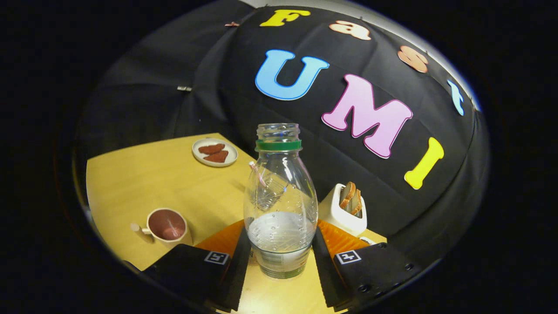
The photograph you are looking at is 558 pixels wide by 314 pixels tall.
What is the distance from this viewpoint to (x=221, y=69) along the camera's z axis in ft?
2.141

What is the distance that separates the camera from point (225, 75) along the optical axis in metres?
0.656

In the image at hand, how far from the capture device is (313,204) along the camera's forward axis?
100 millimetres

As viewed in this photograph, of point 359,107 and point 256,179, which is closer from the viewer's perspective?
point 256,179

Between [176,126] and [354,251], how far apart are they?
3.997 ft

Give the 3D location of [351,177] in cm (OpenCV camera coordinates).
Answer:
(30.2, 7.6, 57.8)

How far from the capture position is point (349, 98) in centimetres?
48.6

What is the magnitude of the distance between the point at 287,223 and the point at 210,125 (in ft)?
3.033

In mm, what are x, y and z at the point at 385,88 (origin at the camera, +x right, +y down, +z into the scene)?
(445, -369, 410)

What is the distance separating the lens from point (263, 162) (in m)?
0.094

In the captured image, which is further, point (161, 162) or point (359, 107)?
point (359, 107)

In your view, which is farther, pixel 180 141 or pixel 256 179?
pixel 180 141

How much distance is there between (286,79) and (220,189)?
1.966 feet

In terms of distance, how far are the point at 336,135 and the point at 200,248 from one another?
1.947 feet

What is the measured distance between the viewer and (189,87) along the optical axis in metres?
0.704

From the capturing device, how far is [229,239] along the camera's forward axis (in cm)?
9.6

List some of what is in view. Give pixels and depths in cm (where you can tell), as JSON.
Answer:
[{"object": "beige cup", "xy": [167, 225]}, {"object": "yellow table", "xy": [144, 182]}, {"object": "white toaster", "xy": [342, 211], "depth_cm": 28.6}, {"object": "striped straw", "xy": [261, 181], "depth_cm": 9.4}, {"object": "clear plastic bottle", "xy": [280, 196]}, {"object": "small plate", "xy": [215, 152], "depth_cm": 58.6}]

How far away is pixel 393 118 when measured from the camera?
1.440ft
